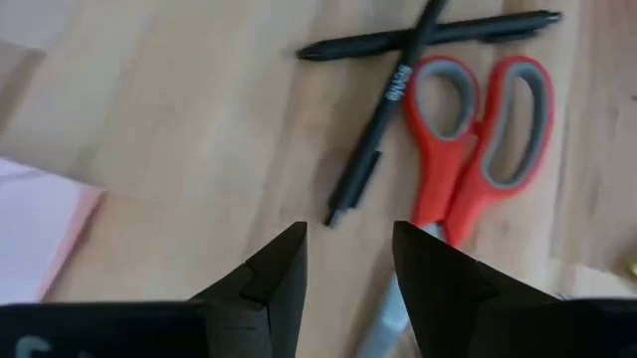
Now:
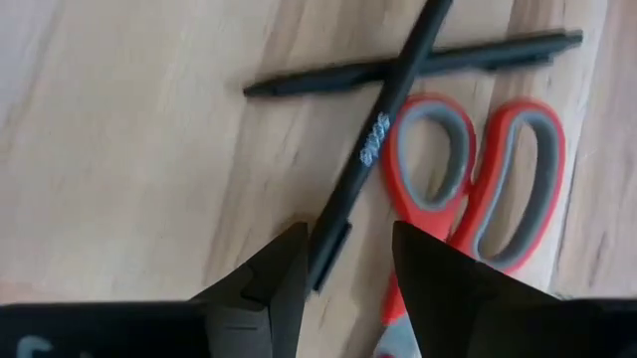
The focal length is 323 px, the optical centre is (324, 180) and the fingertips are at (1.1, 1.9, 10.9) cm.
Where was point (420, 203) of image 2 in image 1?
[437, 134]
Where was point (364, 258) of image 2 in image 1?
[395, 179]
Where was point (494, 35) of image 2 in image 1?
[491, 15]
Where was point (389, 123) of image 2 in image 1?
[410, 71]
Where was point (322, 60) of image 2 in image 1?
[357, 32]
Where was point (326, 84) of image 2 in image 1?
[360, 46]
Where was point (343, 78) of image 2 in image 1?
[373, 42]
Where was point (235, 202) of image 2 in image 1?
[287, 142]
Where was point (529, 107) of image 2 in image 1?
[521, 61]
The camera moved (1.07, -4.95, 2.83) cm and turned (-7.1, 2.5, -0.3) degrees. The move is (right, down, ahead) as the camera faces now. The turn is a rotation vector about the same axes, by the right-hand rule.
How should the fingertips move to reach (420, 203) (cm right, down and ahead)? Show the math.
In image 1: (437, 134)
Lens distortion: small
With the camera's turn undone = (437, 134) rotated by (7.1, -2.5, 0.3) degrees = (424, 94)
Disparity in y = 94 - 203 = -109 px
Pixels from centre = 94 - 180 = -86 px
Depth = (focal length * move down - pixels from centre * move ahead) / disparity = (323 * (-4.95) - (-86) * 2.83) / (-109) = (-1598.85 - (-243.38)) / (-109) = -1355.47 / (-109) = 12.4 cm
Right of the camera = (x - centre x) * depth / focal length = (420 - 324) * 12.4 / 323 = 3.7 cm
Down from the camera = (y - centre y) * depth / focal length = (203 - 180) * 12.4 / 323 = 0.9 cm
From the fingertips = (right, down, depth) - fingertips = (3.7, 0.9, 12.4) - (1.1, 1.9, 10.9) = (2.6, -1.0, 1.5) cm
Between the fingers? no
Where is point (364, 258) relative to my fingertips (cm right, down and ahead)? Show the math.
In image 1: (395, 179)
Lens distortion: small
With the camera's turn undone = (395, 179) rotated by (7.1, -2.5, 0.3) degrees = (381, 139)
Disparity in y = 139 - 258 = -119 px
Pixels from centre = 139 - 180 = -41 px
Depth = (focal length * move down - pixels from centre * move ahead) / disparity = (323 * (-4.95) - (-41) * 2.83) / (-119) = (-1598.85 - (-116.03)) / (-119) = -1482.82 / (-119) = 12.5 cm
Right of the camera = (x - centre x) * depth / focal length = (364 - 324) * 12.5 / 323 = 1.5 cm
Down from the camera = (y - centre y) * depth / focal length = (258 - 180) * 12.5 / 323 = 3.0 cm
From the fingertips = (right, down, depth) - fingertips = (1.5, 3.0, 12.5) - (1.1, 1.9, 10.9) = (0.4, 1.1, 1.6) cm
Between the fingers? maybe
